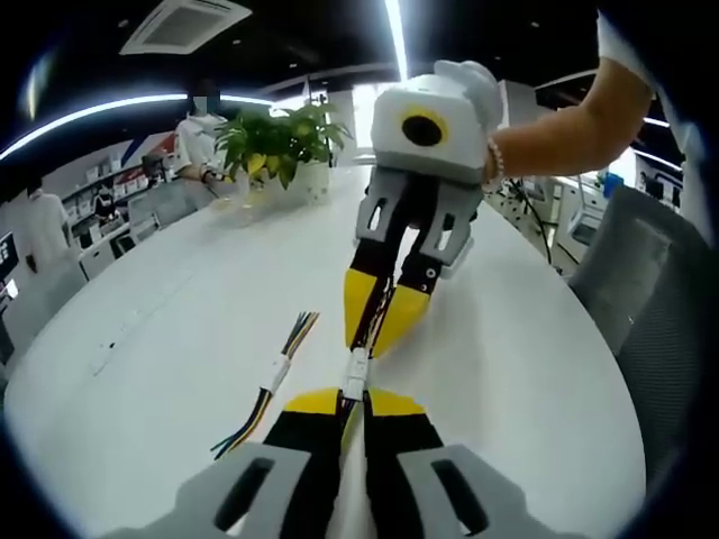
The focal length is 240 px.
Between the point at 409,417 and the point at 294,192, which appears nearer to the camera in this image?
the point at 409,417

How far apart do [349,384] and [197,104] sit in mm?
1724

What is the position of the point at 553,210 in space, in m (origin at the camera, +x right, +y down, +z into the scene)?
(2.948, -1.029, 2.559)

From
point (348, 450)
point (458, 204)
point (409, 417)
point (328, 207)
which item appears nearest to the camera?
point (409, 417)

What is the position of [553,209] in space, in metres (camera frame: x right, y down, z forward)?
(2.943, -1.044, 2.551)

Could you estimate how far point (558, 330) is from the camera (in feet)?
0.544

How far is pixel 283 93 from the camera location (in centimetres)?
422.8

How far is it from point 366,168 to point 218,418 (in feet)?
4.805

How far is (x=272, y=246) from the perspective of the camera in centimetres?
38.9

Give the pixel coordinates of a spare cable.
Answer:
(270, 382)

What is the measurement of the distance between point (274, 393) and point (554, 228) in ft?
12.911

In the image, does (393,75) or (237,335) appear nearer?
(237,335)

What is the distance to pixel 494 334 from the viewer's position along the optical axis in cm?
18.1

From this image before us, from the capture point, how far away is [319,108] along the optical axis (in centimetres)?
49.3

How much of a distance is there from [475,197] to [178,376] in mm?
286

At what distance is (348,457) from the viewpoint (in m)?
0.110

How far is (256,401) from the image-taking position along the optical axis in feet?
0.472

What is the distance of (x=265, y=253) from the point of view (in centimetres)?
36.7

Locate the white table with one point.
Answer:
[146, 337]
